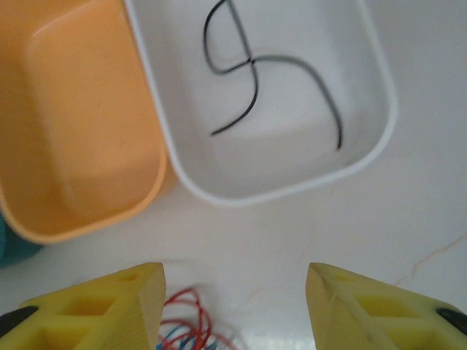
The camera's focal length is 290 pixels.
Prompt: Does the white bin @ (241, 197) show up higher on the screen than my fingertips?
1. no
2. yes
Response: 2

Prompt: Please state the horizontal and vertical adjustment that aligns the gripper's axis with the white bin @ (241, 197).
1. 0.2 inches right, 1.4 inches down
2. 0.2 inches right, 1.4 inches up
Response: 1

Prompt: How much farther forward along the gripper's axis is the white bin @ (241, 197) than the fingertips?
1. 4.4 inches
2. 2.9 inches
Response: 1

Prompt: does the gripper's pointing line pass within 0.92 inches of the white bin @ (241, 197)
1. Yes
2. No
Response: 2

